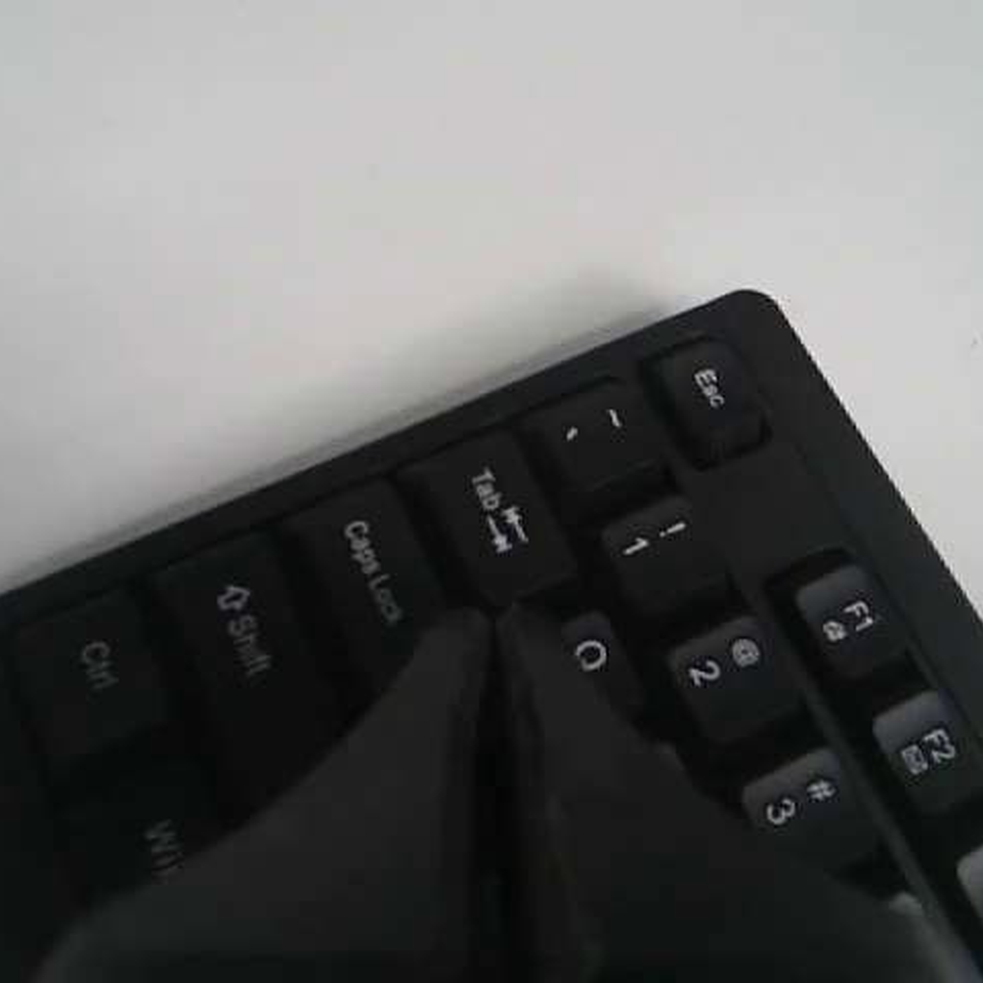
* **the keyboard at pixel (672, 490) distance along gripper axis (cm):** 3.5
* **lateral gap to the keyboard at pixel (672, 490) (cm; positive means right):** 2.7
